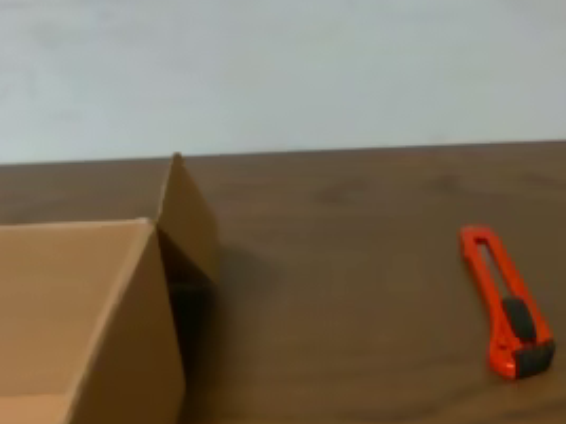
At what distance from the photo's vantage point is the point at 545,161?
0.568 meters

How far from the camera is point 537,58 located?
571mm

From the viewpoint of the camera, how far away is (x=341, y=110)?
604 millimetres

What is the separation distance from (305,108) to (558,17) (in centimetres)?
22.6

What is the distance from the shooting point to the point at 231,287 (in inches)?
17.49

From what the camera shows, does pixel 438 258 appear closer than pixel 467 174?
Yes

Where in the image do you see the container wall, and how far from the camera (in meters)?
[121, 391], 0.263 meters

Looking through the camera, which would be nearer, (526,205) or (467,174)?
(526,205)

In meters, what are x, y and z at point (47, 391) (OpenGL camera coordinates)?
(-0.123, -0.095, -0.370)

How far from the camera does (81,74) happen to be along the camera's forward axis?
23.46 inches

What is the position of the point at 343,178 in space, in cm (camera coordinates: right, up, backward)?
(5.1, 2.8, -56.9)

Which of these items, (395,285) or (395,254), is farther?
(395,254)

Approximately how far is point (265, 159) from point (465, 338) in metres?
0.291

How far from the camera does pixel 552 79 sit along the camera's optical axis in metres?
0.580

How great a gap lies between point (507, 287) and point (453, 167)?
189 mm

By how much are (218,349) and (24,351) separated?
3.95 inches

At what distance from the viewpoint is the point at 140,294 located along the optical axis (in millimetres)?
297

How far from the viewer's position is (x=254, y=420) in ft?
1.105
